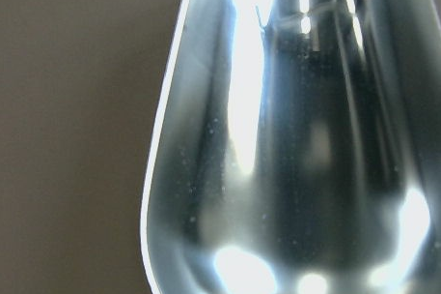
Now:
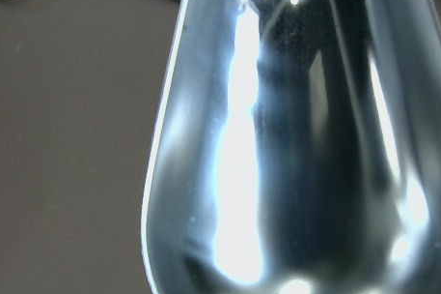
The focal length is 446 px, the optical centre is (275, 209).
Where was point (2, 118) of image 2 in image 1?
out of view
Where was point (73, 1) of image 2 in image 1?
out of view
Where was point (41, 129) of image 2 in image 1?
out of view
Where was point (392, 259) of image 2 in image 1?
moved
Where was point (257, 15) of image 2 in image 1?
moved
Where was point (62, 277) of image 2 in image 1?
out of view
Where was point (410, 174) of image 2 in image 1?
moved
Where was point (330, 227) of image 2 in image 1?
moved
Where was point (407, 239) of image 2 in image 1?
moved
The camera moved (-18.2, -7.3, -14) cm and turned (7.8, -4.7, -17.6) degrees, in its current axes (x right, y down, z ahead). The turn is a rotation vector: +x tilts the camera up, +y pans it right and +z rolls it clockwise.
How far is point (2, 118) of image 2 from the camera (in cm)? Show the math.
Match in image 1: out of view, so can't triangulate
Depth by eye ≈ 39.8 cm
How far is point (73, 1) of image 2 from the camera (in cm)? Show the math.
Match in image 1: out of view, so can't triangulate
Depth by eye ≈ 39.7 cm
